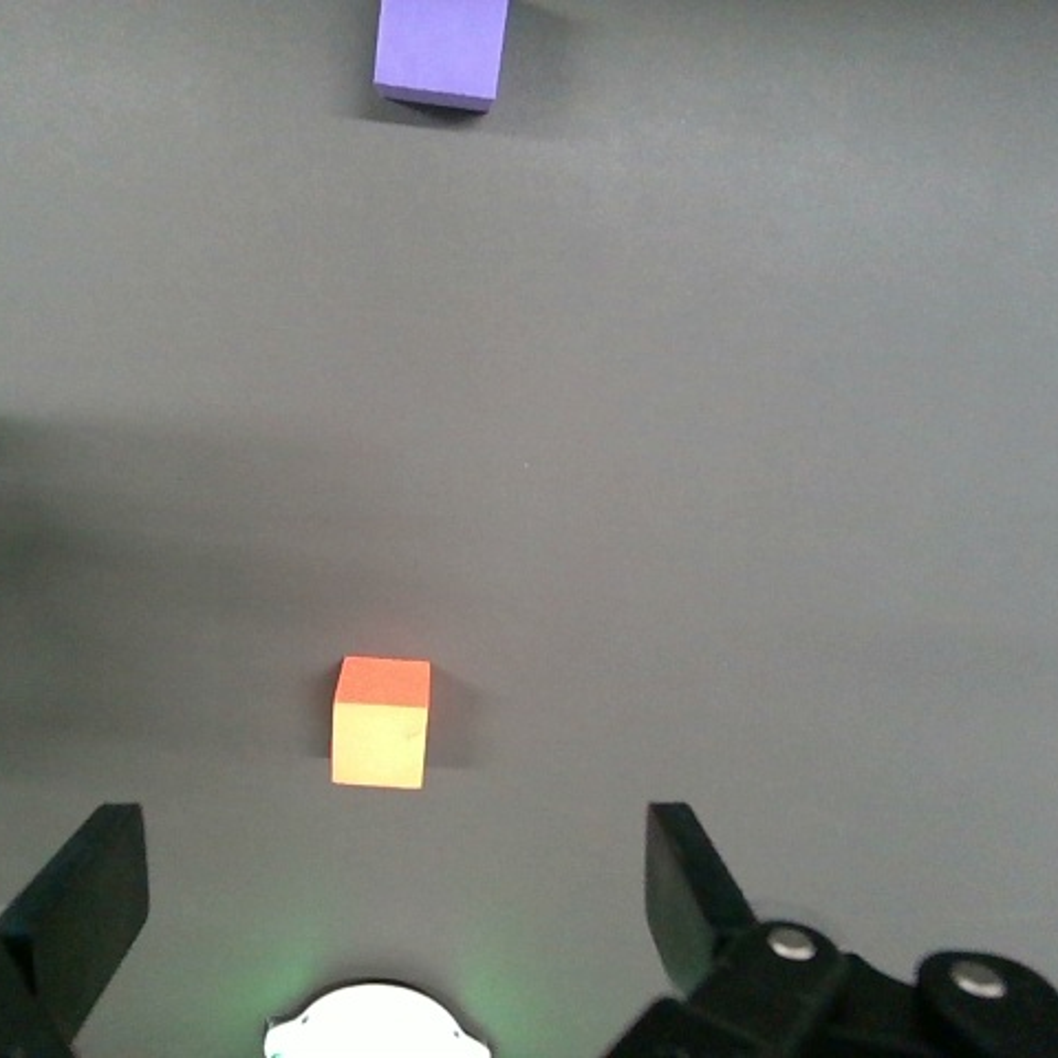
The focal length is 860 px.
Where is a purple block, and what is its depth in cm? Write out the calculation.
Position in the image: (439, 49)
Edges: (375, 44), (502, 58)
Size in pixels = sqrt((502 - 375)^2 + (58 - 44)^2) = 128 px
Physical size: about 6.3 cm
Distance from the camera = focal length * physical size / size in pixels = 860 * 6.3 / 128 = 42.3 cm
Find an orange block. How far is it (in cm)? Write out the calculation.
Position in the image: (382, 719)
Edges: (376, 788), (383, 658)
Size in pixels = sqrt((383 - 376)^2 + (788 - 658)^2) = 130 px
Physical size: about 8.6 cm
Distance from the camera = focal length * physical size / size in pixels = 860 * 8.6 / 130 = 56.9 cm
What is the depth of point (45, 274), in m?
0.510
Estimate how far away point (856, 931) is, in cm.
67.0
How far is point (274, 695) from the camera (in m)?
0.604
